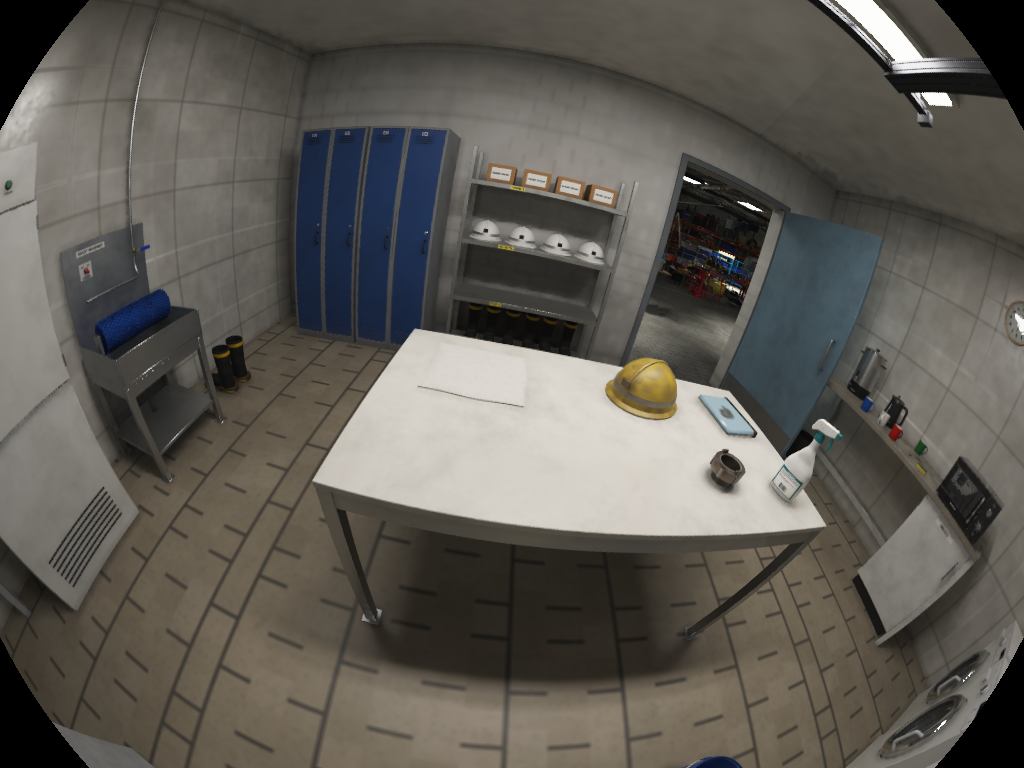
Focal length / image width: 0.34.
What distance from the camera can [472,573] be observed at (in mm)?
1291

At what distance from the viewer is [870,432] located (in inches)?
69.28

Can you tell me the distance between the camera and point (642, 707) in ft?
2.698

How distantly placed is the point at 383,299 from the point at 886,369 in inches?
169.12

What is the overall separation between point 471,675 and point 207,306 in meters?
2.827

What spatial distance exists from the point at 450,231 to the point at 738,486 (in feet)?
8.907

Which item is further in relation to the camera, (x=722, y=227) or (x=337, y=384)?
(x=722, y=227)

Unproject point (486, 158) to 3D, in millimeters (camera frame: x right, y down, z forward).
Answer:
(-205, -1814, 2357)

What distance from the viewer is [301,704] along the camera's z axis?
2.073 ft

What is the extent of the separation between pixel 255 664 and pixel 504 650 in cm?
94.6

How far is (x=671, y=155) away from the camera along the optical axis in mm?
2234

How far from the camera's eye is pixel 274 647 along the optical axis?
2.532 feet

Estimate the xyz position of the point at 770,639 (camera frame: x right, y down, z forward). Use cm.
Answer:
(129.0, 127.5, 102.7)

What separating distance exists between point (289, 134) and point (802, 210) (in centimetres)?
495.6

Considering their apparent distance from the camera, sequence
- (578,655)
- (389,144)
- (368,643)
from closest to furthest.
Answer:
(368,643) → (578,655) → (389,144)

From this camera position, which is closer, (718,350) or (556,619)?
(556,619)

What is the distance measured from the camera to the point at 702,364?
157.88 inches

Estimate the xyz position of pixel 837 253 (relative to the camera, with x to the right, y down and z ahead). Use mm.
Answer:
(2582, -1035, 1714)

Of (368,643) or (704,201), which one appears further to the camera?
(704,201)

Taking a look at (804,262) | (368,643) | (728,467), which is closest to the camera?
(728,467)

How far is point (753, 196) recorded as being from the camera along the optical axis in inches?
94.79

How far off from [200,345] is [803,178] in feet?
16.502

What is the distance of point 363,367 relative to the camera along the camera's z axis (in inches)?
97.35
